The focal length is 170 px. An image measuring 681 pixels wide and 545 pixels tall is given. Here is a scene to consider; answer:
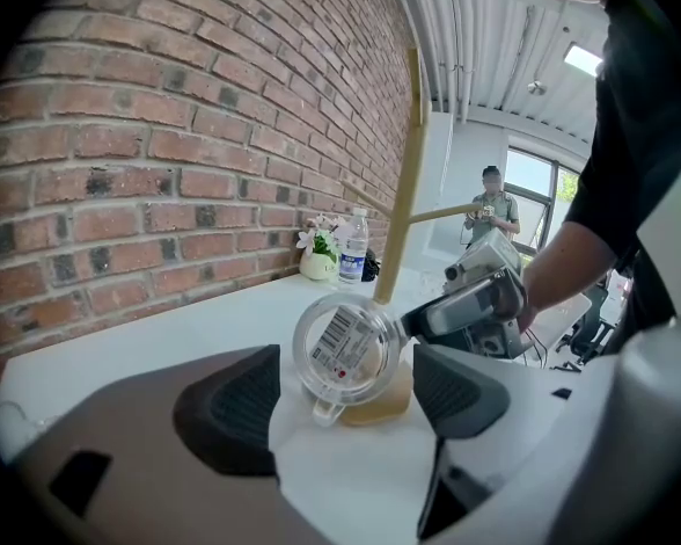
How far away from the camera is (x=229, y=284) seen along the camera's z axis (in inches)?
14.76

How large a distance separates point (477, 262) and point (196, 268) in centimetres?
47.1

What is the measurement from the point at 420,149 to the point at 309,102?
1.452 ft

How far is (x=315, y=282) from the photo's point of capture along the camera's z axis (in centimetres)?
51.4

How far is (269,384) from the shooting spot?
0.074 m

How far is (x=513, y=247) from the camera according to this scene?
175 millimetres

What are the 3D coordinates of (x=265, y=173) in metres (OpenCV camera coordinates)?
(-0.176, -0.227, 0.356)

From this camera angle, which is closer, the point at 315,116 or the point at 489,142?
the point at 315,116

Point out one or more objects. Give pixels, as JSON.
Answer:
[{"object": "clear cup", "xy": [348, 346]}]

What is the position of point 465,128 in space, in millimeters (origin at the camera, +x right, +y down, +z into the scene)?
(1782, -2080, 1711)

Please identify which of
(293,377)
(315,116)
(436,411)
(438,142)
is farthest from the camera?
(438,142)

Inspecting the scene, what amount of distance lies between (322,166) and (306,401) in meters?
0.589

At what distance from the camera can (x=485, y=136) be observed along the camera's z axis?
161.6 centimetres

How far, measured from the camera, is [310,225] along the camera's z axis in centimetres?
52.6

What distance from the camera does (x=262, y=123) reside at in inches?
11.48

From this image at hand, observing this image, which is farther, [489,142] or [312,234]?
[489,142]

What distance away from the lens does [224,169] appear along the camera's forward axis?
275 millimetres

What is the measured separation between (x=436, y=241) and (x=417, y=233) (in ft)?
3.757
